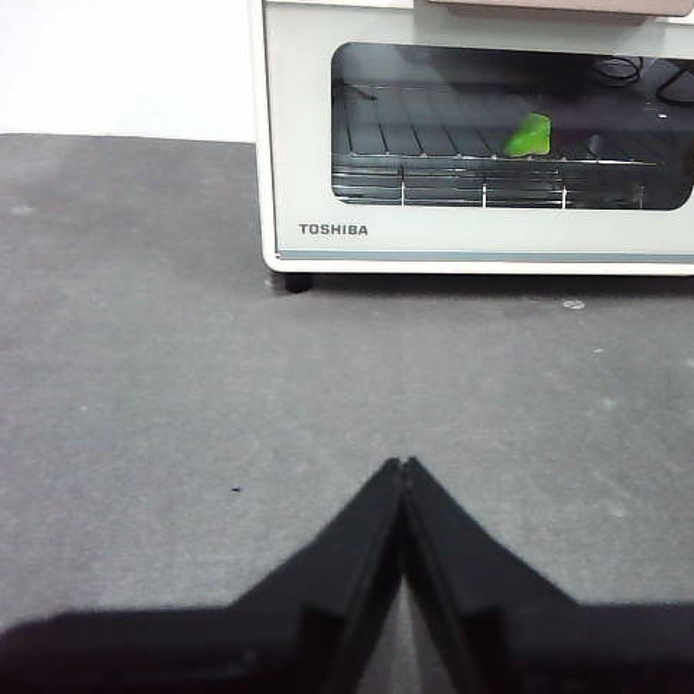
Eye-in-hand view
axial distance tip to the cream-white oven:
302 mm
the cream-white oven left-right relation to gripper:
right
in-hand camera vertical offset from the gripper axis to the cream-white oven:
up: 34 mm
